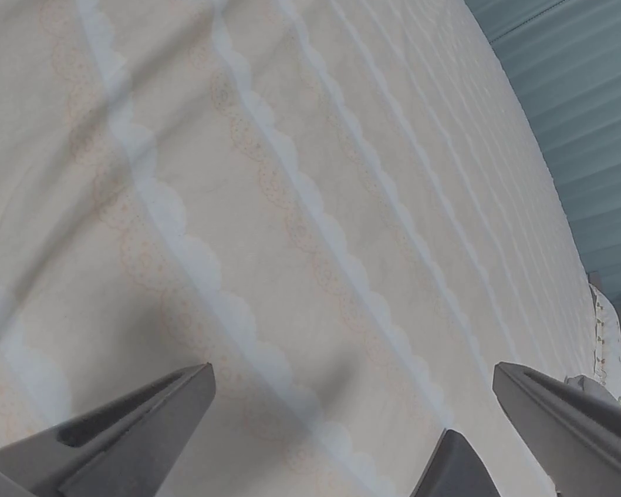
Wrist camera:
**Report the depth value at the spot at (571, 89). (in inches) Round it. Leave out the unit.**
37

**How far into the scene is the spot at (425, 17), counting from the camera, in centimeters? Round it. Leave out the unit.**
42

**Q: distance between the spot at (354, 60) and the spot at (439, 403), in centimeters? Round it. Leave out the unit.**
30

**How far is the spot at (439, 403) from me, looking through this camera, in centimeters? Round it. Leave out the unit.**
21

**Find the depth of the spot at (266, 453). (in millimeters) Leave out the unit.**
129

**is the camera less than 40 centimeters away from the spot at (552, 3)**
no

